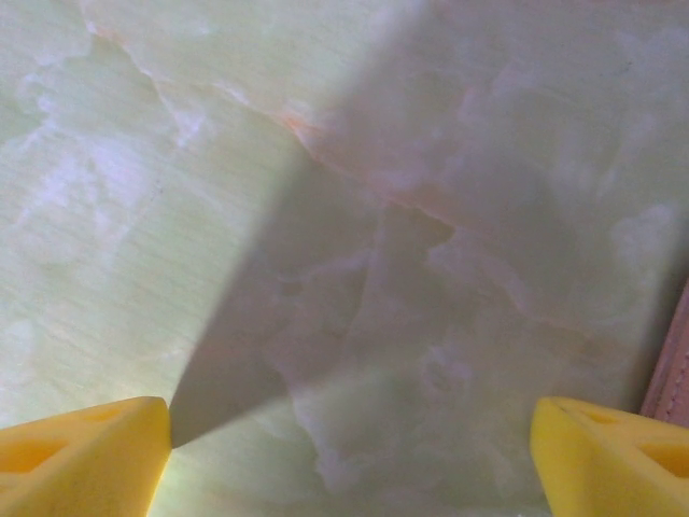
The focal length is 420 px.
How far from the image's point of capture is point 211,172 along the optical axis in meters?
0.09

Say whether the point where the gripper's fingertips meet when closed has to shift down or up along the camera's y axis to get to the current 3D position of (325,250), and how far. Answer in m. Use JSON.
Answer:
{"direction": "up", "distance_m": 0.031}

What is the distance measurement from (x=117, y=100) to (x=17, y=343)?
0.193 feet

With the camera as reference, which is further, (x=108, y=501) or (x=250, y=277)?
(x=250, y=277)

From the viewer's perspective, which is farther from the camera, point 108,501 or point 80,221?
point 80,221

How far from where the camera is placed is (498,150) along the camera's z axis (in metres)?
0.09

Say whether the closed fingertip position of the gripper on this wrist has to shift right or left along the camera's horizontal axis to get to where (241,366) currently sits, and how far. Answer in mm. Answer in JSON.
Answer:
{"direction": "left", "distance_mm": 24}

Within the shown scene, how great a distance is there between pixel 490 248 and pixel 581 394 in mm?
39

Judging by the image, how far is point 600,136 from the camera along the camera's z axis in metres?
0.09

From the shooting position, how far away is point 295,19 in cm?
9.2

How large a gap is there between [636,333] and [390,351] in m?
0.06

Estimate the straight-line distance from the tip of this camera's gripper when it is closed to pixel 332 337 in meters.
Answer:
0.01

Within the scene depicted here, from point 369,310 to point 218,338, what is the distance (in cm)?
3.4

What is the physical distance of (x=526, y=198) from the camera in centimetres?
9.2

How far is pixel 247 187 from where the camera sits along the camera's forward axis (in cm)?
9.3

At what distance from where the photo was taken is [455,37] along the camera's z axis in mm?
91

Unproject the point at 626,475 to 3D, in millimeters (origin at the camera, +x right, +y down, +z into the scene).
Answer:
(43, 33, 64)

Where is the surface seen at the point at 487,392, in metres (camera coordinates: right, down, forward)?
(0.032, 0.030, 0.093)

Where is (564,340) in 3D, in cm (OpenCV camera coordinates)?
(4.9, 1.8, 9.3)

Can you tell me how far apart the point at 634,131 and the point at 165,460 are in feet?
0.41

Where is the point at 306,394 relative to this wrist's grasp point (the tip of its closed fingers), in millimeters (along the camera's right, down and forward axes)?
(-10, 0, -1)

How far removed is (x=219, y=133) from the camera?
9.2 centimetres

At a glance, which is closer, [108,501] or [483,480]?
[108,501]

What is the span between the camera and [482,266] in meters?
0.09
